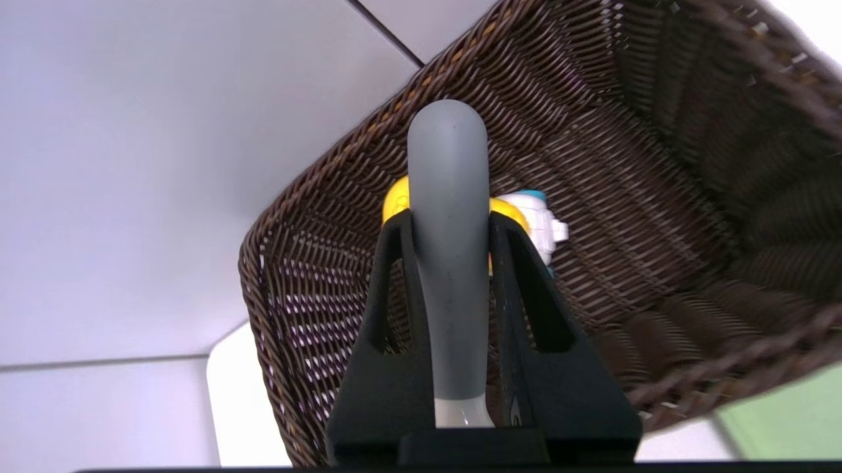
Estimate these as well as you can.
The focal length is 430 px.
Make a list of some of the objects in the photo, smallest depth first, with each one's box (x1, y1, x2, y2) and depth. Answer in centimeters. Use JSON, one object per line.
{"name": "yellow toy", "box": [382, 176, 530, 235], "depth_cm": 19.5}
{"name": "brown wicker basket", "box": [239, 0, 842, 465], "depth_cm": 22.7}
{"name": "white plastic toy", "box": [496, 190, 568, 266], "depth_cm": 24.0}

